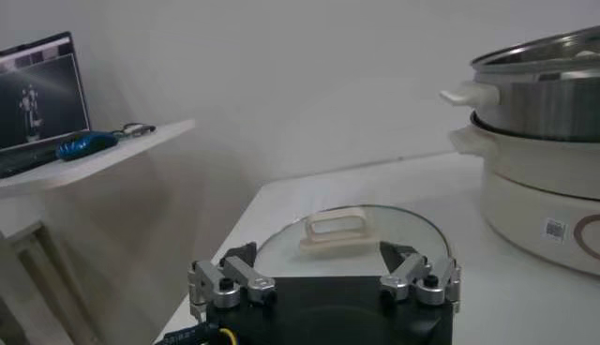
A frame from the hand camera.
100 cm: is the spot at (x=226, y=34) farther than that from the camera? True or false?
false

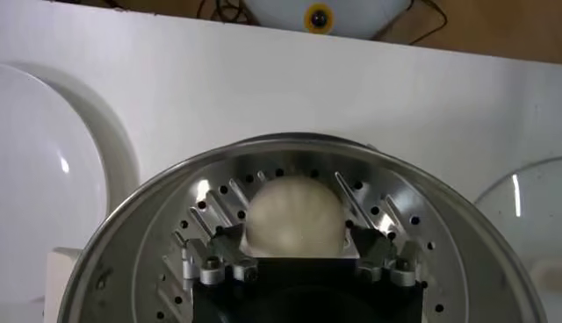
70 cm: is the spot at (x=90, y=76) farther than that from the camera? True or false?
false

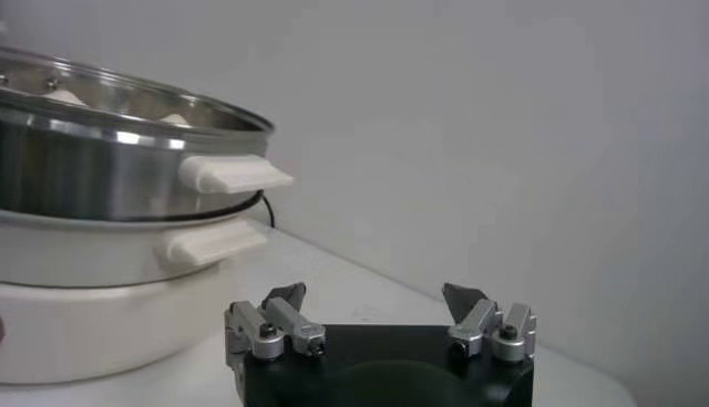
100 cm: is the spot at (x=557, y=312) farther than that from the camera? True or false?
false

